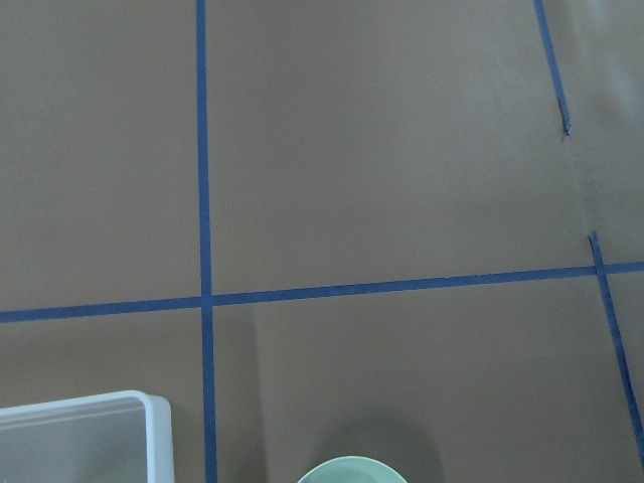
Input: So how far away from us is point <90, 55> in this picture?
Output: Roughly 481 mm from the viewpoint.
Input: So how far away from us is point <472, 395> in this picture?
Output: Roughly 436 mm from the viewpoint.
Input: So how far away from us is point <183, 294> in this picture?
Output: Roughly 432 mm from the viewpoint.
Input: So how far away from us is point <622, 41> in this picture?
Output: Roughly 555 mm from the viewpoint.
Input: So how far away from us is point <211, 56> in this picture?
Output: Roughly 495 mm from the viewpoint.
Input: So how far away from us is point <94, 362> in this picture?
Output: Roughly 410 mm from the viewpoint.
